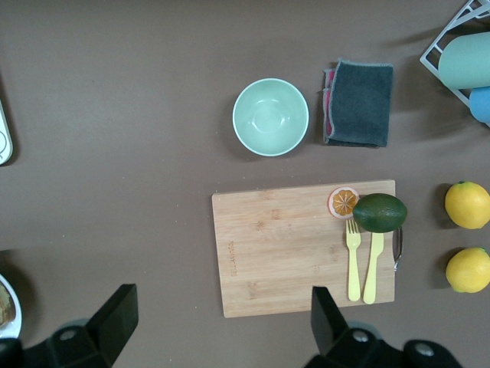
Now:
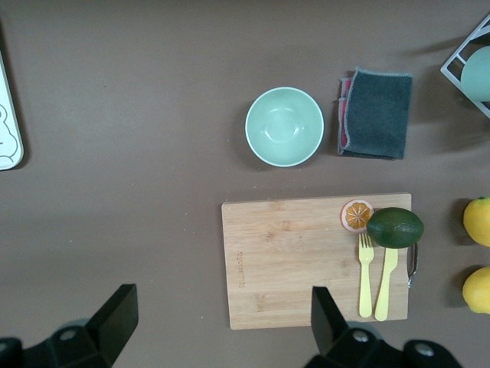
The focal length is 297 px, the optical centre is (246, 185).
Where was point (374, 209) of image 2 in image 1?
[360, 196]
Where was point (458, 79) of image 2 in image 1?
[436, 68]
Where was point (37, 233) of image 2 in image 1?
[29, 229]
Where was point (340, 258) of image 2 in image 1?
[328, 245]
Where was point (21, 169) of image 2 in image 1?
[11, 166]
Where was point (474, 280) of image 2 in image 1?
[456, 261]
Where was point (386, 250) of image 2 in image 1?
[372, 235]
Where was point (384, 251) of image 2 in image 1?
[371, 236]
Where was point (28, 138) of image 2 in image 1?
[17, 134]
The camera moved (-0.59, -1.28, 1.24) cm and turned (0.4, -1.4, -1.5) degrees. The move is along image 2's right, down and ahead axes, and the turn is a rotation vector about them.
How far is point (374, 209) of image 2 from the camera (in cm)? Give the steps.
In image 1: (360, 196)
Lens distortion: small
Without the rotation = (360, 196) rotated by (-0.4, 1.4, 1.5) degrees = (368, 201)
Parallax in y = 201 - 209 = -8 px, too small to triangulate
Estimated depth ~ 50.8 cm
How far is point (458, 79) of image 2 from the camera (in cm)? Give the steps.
In image 1: (436, 68)
Lens distortion: small
Without the rotation = (436, 68) rotated by (-0.4, 1.4, 1.5) degrees = (449, 74)
Parallax in x = 449 - 458 = -9 px, too small to triangulate
Estimated depth ~ 48.7 cm
